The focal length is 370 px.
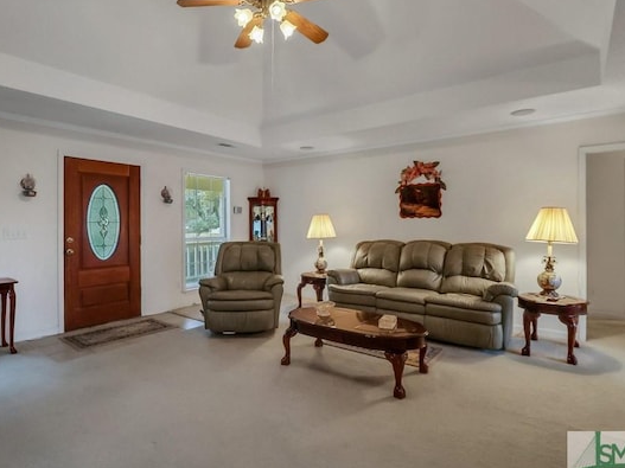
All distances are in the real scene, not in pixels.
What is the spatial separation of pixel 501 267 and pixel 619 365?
1297 millimetres

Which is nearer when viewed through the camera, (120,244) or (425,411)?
(425,411)

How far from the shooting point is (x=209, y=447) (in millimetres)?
2129

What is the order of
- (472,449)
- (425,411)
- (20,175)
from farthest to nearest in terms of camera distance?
(20,175) > (425,411) > (472,449)

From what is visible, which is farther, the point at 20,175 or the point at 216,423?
the point at 20,175

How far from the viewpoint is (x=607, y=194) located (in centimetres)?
490

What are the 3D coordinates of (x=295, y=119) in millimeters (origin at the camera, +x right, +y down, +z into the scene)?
(-231, -1593, 5054)

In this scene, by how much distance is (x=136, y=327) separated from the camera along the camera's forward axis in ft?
14.7

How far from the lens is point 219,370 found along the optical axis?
3209mm

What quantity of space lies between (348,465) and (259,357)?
1.69m

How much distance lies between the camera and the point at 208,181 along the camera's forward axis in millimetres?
6027

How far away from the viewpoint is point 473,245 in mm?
4370

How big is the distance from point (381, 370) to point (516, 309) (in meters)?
2.20

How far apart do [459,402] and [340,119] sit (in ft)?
11.2

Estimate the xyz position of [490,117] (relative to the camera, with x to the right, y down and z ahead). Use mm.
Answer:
(1969, -1290, 4068)

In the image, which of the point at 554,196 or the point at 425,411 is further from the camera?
the point at 554,196

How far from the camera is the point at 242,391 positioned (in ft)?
9.21

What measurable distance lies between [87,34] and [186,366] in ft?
10.1

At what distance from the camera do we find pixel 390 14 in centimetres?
337

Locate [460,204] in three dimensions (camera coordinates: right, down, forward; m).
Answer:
(1.93, -0.39, 4.79)

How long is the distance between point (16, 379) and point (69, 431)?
1197mm

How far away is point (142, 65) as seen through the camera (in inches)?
145

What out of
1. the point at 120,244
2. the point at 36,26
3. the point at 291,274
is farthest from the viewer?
the point at 291,274
